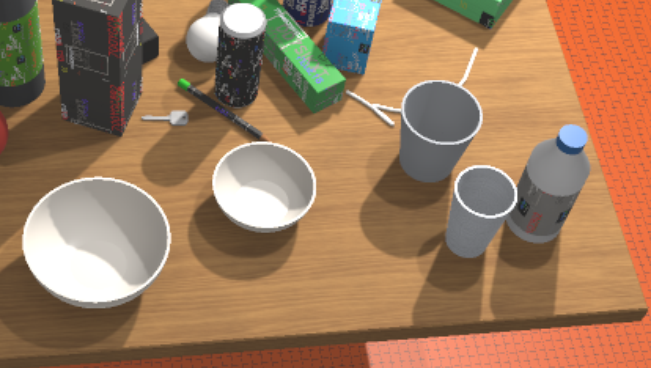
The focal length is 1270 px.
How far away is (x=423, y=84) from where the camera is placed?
57.18 inches

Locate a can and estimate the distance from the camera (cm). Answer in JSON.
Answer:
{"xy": [239, 54], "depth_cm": 143.4}

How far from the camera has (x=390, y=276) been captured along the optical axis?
4.635 feet

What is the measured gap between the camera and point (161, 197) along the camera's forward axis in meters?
1.435

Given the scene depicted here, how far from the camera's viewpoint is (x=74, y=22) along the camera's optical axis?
1329 mm

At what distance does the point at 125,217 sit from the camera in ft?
4.559

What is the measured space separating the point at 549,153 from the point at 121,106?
0.476 meters

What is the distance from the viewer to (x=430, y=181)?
1.489m

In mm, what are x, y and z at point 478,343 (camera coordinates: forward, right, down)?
(2188, 262, 273)

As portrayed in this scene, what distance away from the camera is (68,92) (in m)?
1.431

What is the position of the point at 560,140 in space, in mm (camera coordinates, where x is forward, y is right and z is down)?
(1344, 244, -45)

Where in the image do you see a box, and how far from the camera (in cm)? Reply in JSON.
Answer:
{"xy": [293, 49], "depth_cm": 152.8}

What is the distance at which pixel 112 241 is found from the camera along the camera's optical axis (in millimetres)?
1389
